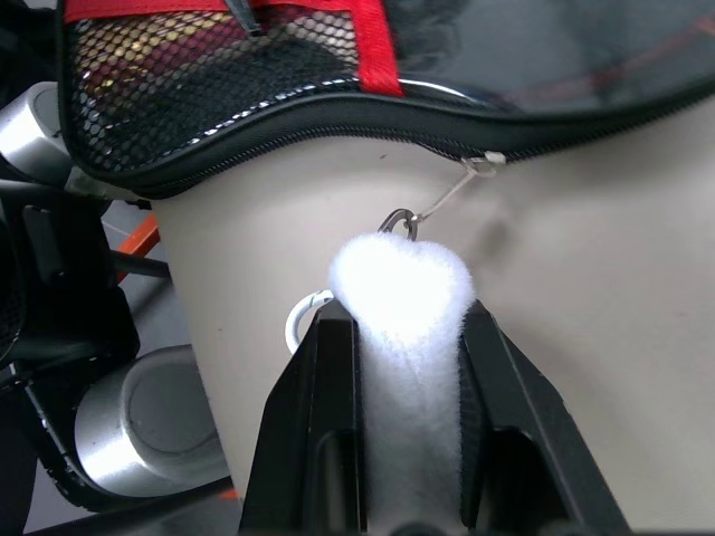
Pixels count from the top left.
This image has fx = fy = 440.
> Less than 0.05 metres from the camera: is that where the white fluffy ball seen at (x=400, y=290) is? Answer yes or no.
No
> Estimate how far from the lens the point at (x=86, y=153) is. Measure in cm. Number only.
17.0
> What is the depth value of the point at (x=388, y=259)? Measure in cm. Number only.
8.0
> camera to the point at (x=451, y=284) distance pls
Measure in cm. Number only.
7.7
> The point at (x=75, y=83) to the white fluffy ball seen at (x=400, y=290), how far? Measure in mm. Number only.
173
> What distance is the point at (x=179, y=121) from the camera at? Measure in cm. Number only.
15.9
